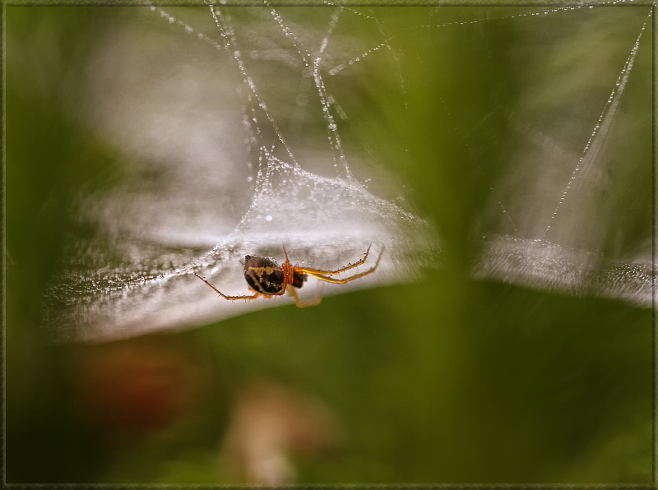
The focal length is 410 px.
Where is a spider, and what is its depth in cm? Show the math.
Location: (288, 275)
Edges: (194, 275), (375, 268)
Span in the image = √((375 - 194)² + (275 - 268)²) = 181 px
Physical span ≈ 1.8 cm
Distance from the camera = focal length × physical span / span in the image = 410 × 1.8 / 181 = 4.1 cm
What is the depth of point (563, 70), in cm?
3.5
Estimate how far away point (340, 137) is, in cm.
3.7
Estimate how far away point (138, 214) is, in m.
0.041
